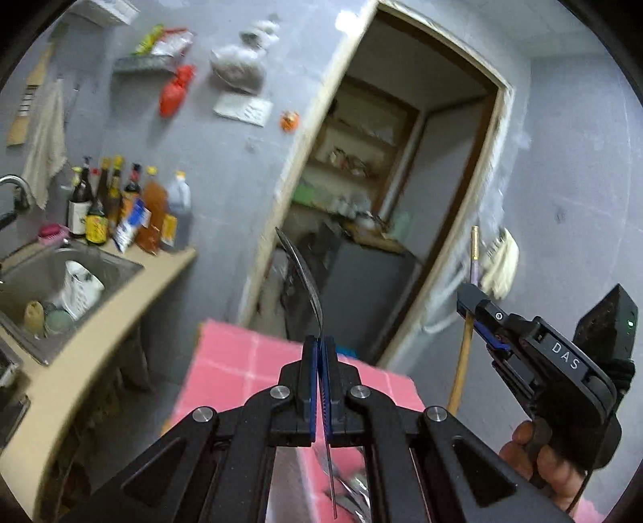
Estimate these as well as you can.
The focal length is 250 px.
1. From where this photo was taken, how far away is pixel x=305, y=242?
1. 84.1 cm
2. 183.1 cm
2
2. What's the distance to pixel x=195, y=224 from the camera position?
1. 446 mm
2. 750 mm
2
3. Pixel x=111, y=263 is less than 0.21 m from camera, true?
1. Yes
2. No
2
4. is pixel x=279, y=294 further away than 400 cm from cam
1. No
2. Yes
1
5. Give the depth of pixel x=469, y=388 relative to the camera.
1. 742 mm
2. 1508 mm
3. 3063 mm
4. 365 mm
1
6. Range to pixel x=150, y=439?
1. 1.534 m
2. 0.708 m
2
